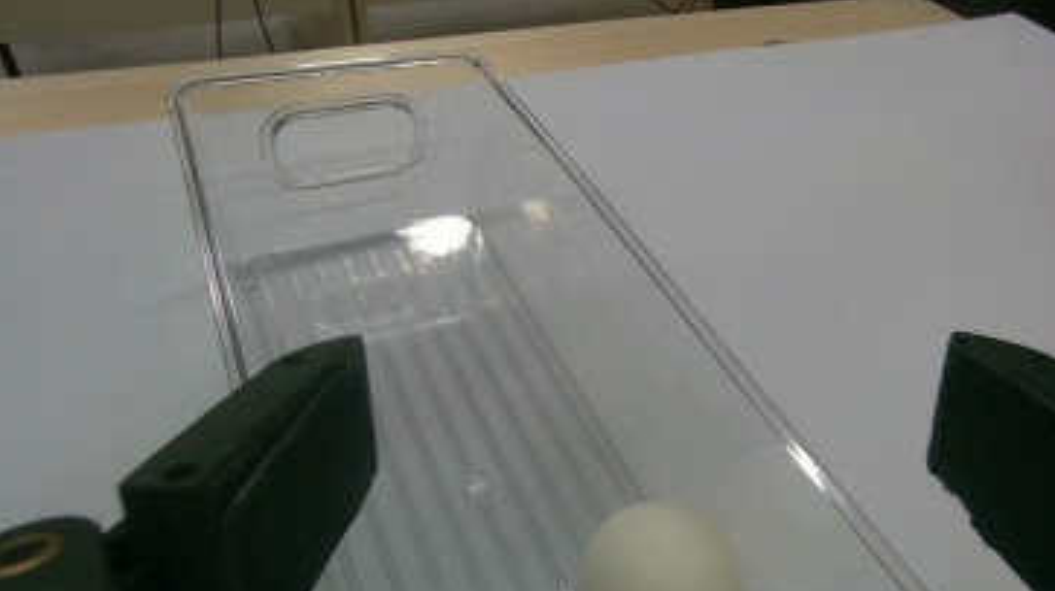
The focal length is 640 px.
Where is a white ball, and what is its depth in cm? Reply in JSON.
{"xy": [660, 589], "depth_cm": 14.4}
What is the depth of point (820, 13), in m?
0.550
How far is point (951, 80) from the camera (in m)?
0.447
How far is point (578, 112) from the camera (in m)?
0.346
